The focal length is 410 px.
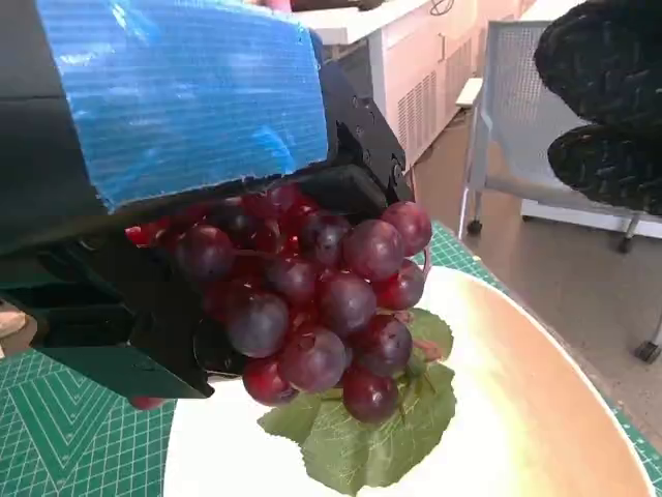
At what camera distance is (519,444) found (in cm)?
24.6

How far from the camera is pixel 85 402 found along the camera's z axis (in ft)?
1.054

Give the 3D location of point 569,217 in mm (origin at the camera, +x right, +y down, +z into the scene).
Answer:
(1042, -144, 1749)

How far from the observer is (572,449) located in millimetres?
223

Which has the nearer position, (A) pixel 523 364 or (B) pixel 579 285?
(A) pixel 523 364

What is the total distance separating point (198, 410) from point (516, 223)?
1.838 m

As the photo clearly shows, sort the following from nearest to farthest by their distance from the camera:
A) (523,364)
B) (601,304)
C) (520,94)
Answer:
(523,364)
(520,94)
(601,304)

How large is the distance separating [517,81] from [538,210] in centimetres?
109.7

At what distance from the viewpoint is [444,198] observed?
186.0 cm

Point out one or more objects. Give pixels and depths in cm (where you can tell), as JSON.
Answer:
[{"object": "plate", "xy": [538, 414], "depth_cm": 25.0}, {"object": "grapes", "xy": [325, 299]}]

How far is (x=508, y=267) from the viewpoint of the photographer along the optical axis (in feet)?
5.250

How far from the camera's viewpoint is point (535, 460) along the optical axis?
236mm

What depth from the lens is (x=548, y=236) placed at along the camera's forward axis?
1713mm

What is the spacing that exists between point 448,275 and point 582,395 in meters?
0.115

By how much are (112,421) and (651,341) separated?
1.450 meters

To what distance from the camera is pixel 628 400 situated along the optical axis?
110.9cm

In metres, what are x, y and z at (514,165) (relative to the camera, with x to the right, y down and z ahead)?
(0.475, -0.221, 1.037)

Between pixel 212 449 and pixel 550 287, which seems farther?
pixel 550 287
